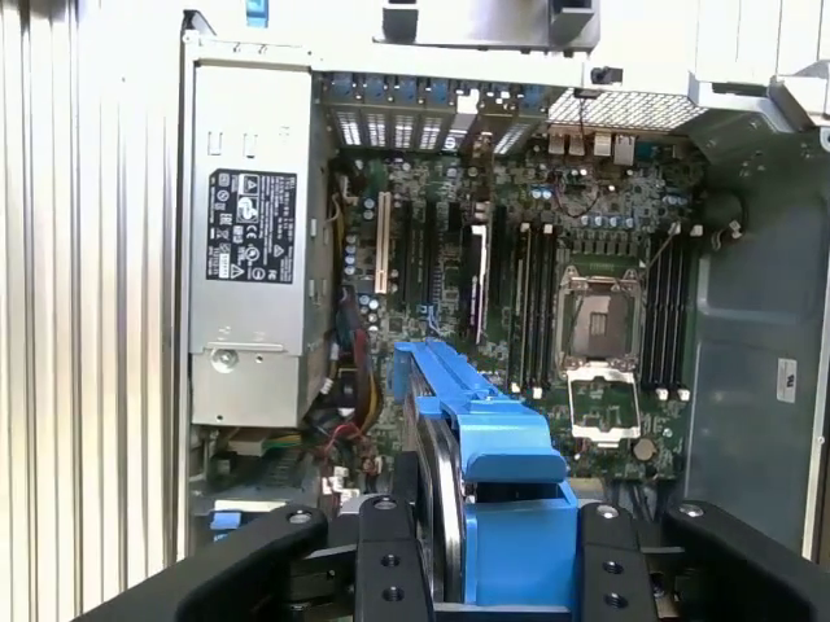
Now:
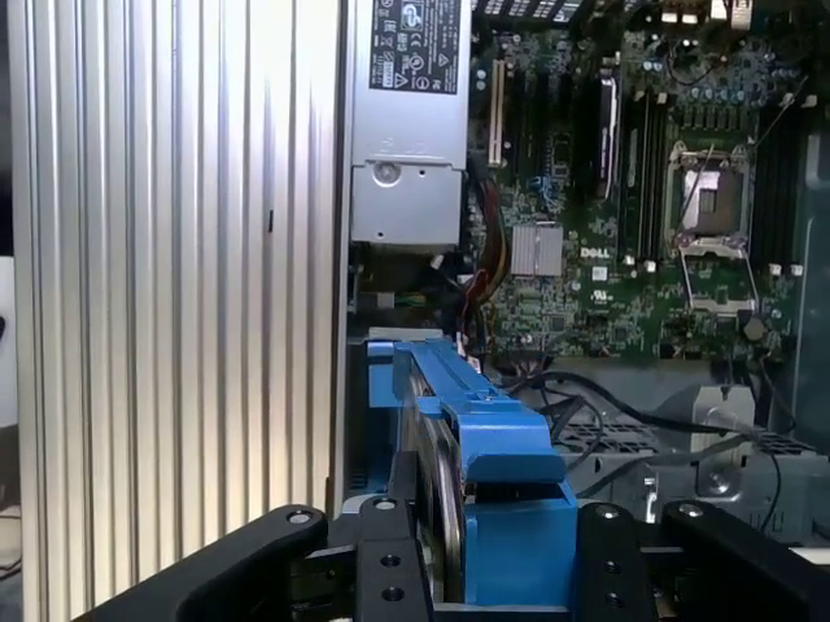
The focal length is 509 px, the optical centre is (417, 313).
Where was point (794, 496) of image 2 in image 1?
out of view
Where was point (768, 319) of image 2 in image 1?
[659, 438]
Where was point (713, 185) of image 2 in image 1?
[604, 309]
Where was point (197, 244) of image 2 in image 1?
[98, 359]
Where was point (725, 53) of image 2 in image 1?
[615, 181]
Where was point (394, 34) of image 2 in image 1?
[230, 226]
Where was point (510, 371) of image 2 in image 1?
hidden
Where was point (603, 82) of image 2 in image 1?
[474, 230]
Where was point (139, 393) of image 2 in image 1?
[40, 504]
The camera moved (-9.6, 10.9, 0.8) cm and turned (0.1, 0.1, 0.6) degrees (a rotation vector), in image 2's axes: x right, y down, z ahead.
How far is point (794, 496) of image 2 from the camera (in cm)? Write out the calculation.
Match in image 1: out of view, so can't triangulate
Depth ~ 38.1 cm
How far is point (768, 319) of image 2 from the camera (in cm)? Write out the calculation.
Match in image 1: (659, 438)
Lens distortion: small
Corrected for the turn = (659, 438) rotated by (-0.1, -0.1, -0.6) degrees = (659, 436)
Parallax in y = 436 - 319 = 117 px
Pixels from centre = 436 - 313 = 123 px
Depth = (focal length * move down - pixels from centre * move ahead) / parallax = (509 * 10.9 - 123 * 0.8) / 117 = (5548.1 - 98.4) / 117 = 5449.7 / 117 = 46.6 cm
